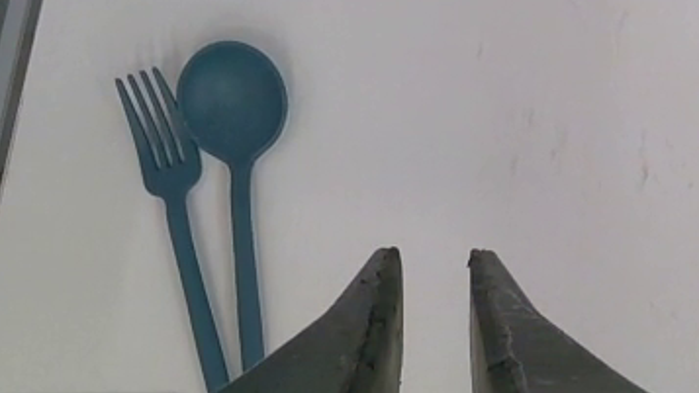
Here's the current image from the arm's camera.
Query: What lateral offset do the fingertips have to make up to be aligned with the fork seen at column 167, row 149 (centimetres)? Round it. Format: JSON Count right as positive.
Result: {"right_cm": -10}
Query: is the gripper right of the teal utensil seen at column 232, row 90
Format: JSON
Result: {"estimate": true}
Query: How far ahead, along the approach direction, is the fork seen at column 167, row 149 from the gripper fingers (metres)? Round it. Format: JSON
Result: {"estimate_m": 0.11}
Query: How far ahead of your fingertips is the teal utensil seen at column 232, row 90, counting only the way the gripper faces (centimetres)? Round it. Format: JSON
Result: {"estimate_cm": 12}
